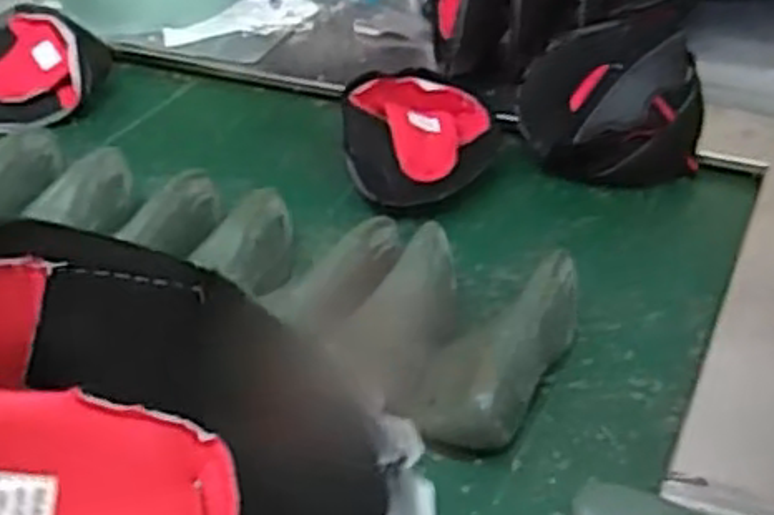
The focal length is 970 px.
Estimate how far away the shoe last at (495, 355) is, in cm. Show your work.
Edge pixels: (572, 258), (429, 443)
Real span ~ 19.4 cm
Apparent span = sqrt((572 - 429)**2 + (443 - 258)**2) = 234 px
Distance from the camera = focal length * real span / apparent span = 970 * 19.4 / 234 = 80.4 cm
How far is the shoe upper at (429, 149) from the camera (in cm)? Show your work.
Edge pixels: (342, 139), (497, 139)
Real span ~ 16.9 cm
Apparent span = 497 - 342 = 155 px
Distance from the camera = focal length * real span / apparent span = 970 * 16.9 / 155 = 105.8 cm
